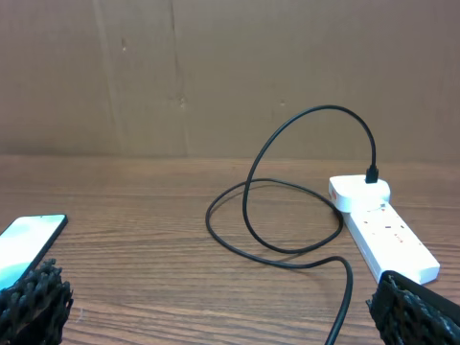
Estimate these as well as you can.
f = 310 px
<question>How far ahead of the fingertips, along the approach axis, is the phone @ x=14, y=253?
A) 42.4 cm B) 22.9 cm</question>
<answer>B)</answer>
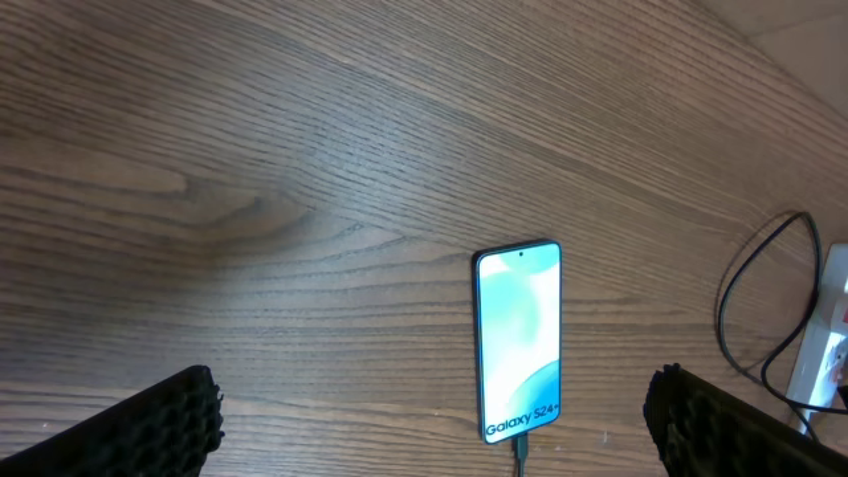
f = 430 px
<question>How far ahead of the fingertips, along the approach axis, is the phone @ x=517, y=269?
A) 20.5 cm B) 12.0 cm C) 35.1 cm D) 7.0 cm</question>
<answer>A)</answer>
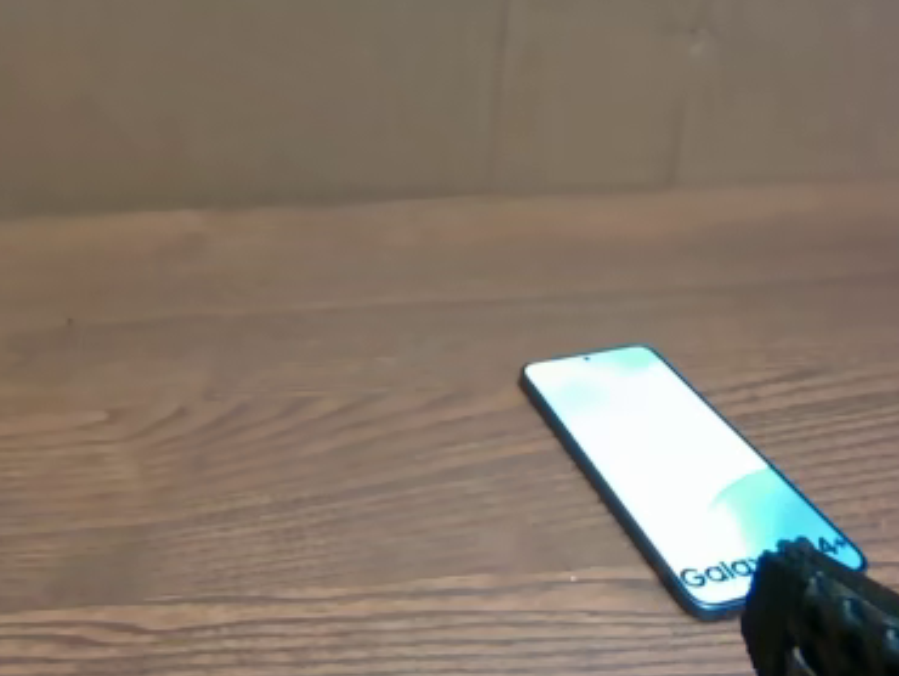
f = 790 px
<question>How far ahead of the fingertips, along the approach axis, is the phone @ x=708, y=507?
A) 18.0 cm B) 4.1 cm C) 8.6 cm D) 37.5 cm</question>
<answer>A)</answer>
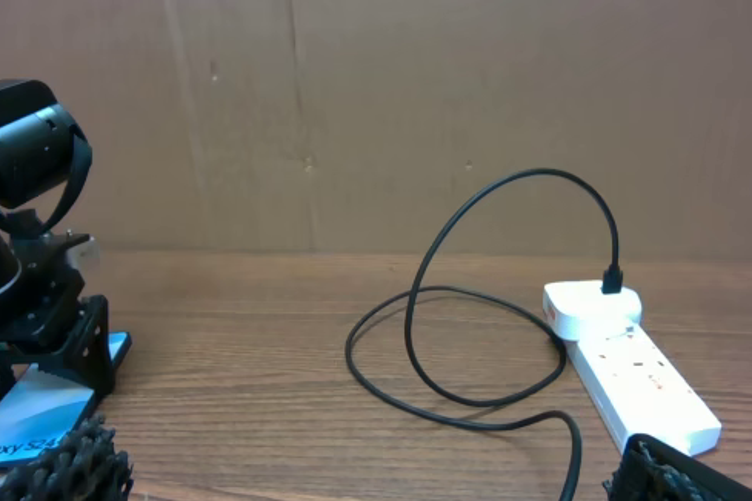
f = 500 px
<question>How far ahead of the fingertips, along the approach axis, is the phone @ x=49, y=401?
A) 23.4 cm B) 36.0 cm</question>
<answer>A)</answer>
